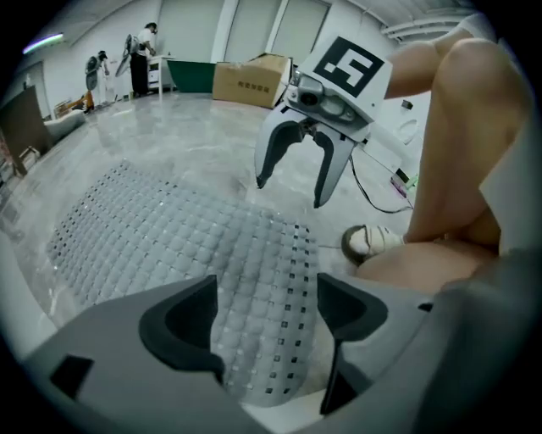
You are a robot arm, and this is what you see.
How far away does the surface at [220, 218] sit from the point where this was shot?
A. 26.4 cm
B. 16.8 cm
A. 26.4 cm
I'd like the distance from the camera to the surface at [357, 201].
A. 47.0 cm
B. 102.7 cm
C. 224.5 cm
A. 47.0 cm
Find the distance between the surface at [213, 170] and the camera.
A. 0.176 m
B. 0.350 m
B. 0.350 m
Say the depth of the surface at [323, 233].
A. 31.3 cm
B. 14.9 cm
A. 31.3 cm
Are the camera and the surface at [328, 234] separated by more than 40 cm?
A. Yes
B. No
B. No
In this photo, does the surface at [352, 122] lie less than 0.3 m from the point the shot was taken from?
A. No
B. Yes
B. Yes
